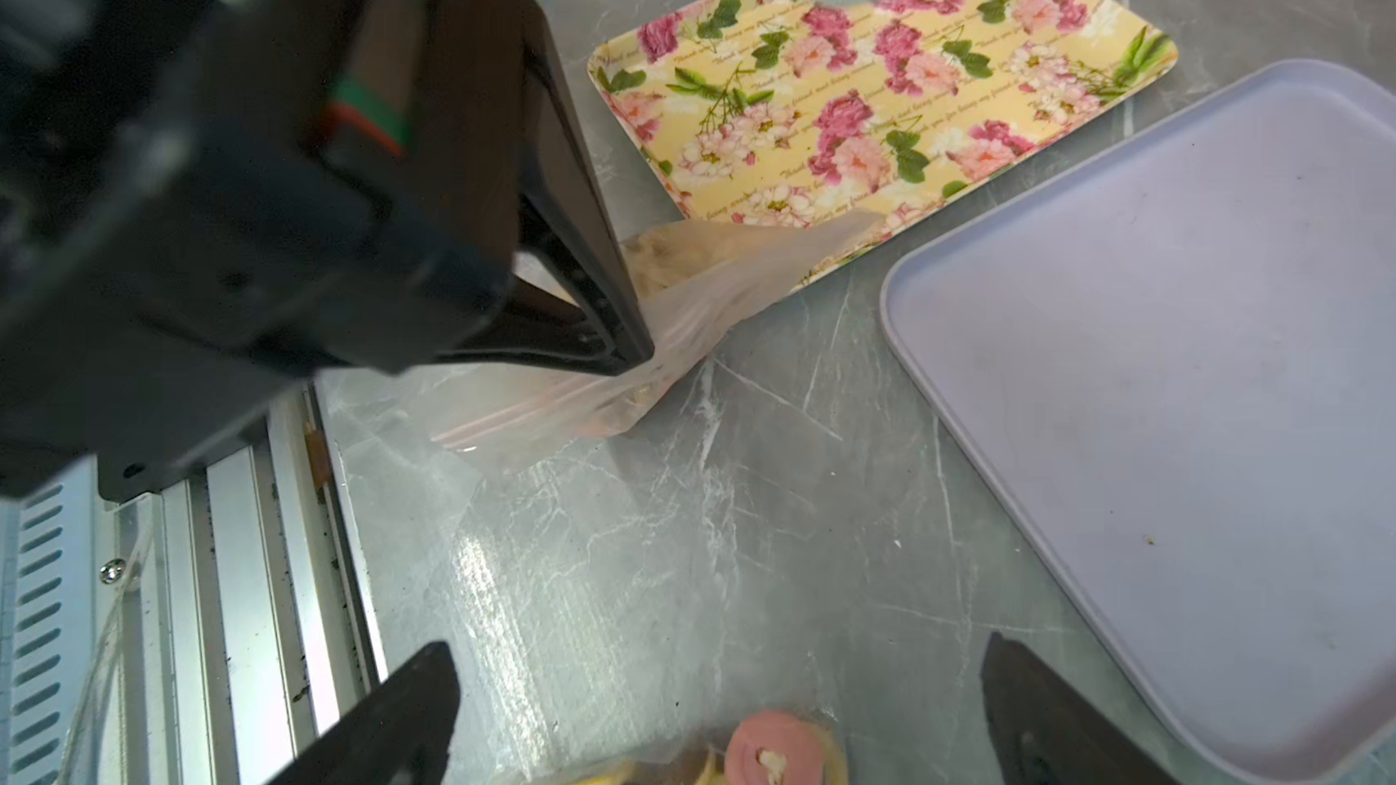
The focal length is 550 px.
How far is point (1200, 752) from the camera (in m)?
0.18
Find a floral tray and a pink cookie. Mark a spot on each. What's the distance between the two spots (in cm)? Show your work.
Floral tray: at (790, 109), depth ~ 32.8 cm
Pink cookie: at (773, 766), depth ~ 17.4 cm
Gap across the image ~ 26.0 cm
Depth gap = 32.8 - 17.4 = 15.4 cm
Total distance = sqrt(gap across the image**2 + depth gap**2) = sqrt(26.0**2 + 15.4**2) = 30.2 cm
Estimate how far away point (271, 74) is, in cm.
4.8
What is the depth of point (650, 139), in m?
0.33
